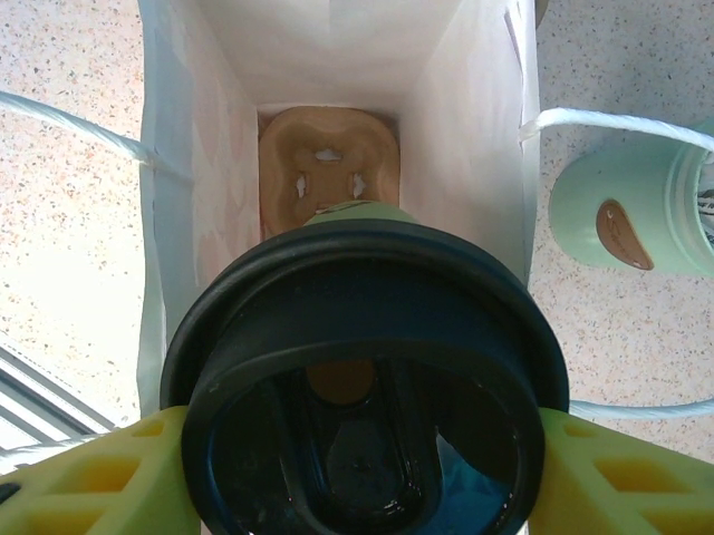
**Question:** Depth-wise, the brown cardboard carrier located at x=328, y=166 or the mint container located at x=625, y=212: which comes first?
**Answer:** The mint container is in front.

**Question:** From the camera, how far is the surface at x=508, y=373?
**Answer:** It's about 2.7 inches away.

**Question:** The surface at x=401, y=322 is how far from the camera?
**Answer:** Somewhere near 2.7 inches.

